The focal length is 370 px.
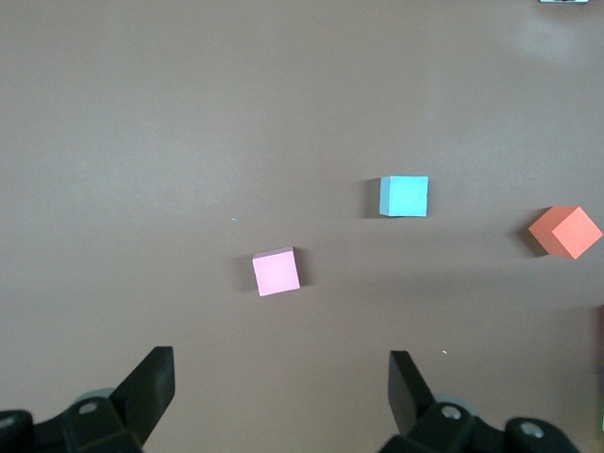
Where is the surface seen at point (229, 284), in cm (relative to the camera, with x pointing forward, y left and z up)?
(62.1, 12.8, -9.2)

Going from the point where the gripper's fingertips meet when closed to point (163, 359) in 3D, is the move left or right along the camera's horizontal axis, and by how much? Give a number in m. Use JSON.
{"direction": "left", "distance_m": 0.044}

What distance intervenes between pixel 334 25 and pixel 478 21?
23.8 cm

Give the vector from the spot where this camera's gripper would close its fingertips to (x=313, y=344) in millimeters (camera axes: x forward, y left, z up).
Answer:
(473, -26, -137)

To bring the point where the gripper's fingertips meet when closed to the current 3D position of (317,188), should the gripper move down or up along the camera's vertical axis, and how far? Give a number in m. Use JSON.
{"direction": "up", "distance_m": 0.133}

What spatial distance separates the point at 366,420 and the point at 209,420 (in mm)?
279

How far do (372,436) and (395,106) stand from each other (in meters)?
0.582

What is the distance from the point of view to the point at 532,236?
24.94 inches

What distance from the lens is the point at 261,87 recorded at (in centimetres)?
59.3

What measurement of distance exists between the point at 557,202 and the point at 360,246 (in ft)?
1.154

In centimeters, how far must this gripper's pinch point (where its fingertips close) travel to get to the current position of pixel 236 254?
46.5

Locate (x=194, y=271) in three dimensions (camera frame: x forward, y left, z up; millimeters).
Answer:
(617, 186, -69)

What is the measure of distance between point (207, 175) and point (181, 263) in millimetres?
155

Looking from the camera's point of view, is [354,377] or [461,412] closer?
[461,412]

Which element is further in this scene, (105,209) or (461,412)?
(105,209)

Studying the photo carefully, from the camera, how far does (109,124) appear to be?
58.9 cm

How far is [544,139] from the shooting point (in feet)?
2.032

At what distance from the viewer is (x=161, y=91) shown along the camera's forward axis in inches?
23.13

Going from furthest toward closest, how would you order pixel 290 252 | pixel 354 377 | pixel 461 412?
pixel 354 377 → pixel 290 252 → pixel 461 412

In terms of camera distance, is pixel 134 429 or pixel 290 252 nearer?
pixel 134 429

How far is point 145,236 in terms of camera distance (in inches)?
23.93

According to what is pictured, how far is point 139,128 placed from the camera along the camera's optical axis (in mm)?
591

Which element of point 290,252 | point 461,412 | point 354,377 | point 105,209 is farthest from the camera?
point 354,377

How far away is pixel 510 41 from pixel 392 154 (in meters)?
0.270

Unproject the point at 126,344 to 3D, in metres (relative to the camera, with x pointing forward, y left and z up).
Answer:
(0.624, 0.306, -0.196)

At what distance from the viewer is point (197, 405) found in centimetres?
63.9

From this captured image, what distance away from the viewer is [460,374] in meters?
0.652
